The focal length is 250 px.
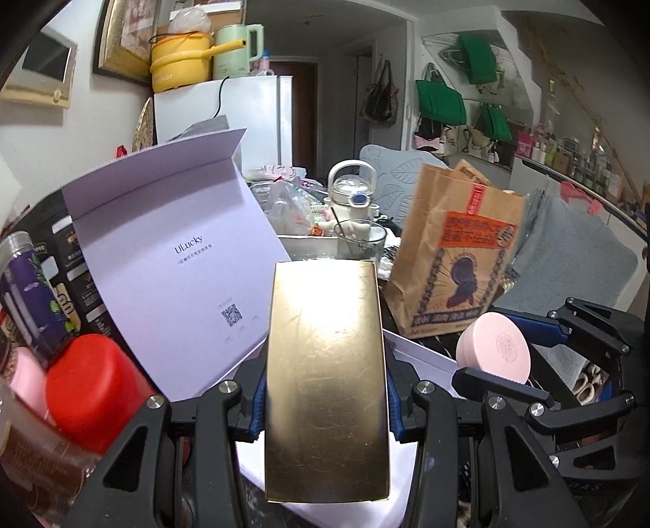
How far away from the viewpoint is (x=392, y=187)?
0.749 m

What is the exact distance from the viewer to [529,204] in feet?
3.682

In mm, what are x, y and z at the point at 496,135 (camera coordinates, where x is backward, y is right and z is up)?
(-1610, 1581, 1280)

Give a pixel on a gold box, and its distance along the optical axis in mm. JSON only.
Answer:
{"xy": [325, 378], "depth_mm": 83}

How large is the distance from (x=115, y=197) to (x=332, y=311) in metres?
0.256

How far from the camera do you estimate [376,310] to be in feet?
0.317

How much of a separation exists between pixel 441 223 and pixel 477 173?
0.098 meters

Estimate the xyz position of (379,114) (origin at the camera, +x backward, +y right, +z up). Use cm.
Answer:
(-177.8, 47.7, 137.5)

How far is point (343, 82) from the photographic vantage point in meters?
2.509

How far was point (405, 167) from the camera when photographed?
0.714 m

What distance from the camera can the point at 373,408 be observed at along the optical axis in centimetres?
7.8

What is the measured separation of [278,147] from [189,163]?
0.699m

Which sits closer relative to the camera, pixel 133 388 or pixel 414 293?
pixel 133 388

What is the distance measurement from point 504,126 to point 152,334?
276.3 cm

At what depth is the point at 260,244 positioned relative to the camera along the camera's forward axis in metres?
0.298

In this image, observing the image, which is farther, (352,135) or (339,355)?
(352,135)

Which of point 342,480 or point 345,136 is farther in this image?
point 345,136

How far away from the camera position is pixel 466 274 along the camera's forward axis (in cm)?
29.2
